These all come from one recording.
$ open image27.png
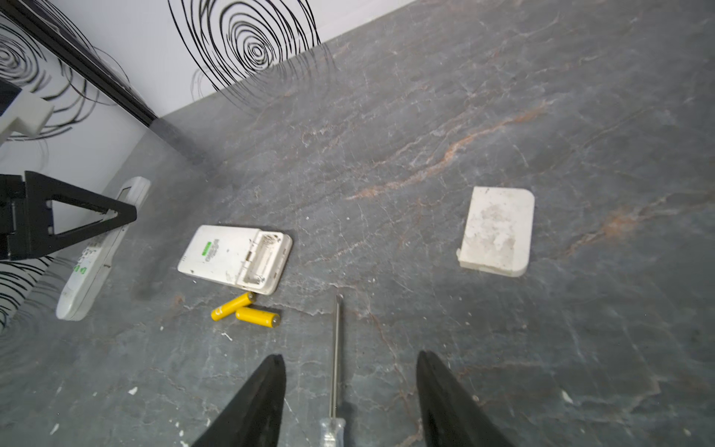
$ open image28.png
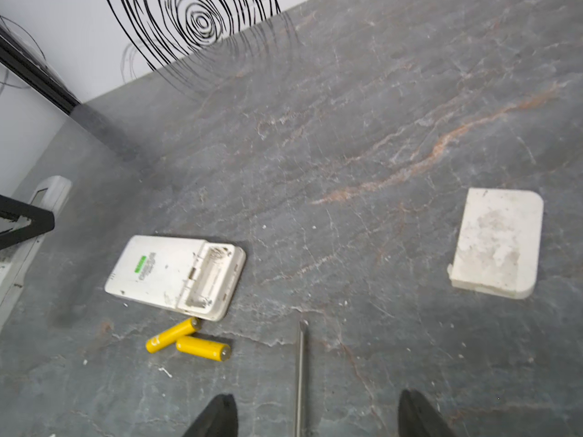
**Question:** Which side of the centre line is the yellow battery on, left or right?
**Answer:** left

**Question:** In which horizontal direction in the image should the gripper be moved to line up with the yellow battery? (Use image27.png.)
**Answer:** left

